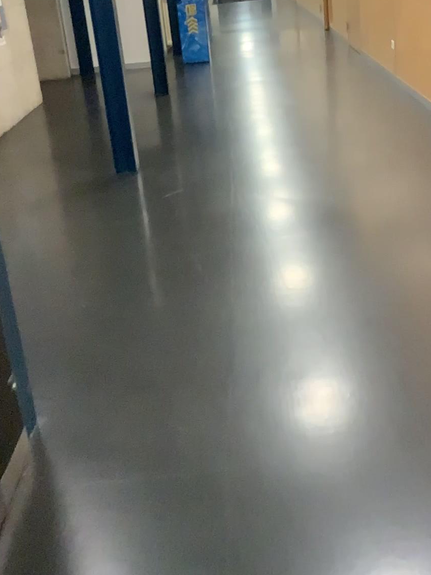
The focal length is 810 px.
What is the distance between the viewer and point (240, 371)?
2.89 metres

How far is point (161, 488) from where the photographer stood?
2306mm

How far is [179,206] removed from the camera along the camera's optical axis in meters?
4.65

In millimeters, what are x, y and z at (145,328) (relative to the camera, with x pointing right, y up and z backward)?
(-278, -164, -3272)

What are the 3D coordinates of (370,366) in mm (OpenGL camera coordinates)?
(533, -272, -2805)

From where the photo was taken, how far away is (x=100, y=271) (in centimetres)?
388

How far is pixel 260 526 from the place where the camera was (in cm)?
211

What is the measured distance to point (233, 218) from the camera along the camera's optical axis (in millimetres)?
4386

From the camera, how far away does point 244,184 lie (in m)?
4.92

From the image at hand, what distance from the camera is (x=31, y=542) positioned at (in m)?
2.16

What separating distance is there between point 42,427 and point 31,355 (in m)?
0.52

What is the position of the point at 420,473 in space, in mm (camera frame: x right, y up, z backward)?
(556, -504, -2237)

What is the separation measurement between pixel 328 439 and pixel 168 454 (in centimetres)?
48

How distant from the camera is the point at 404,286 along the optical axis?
133 inches
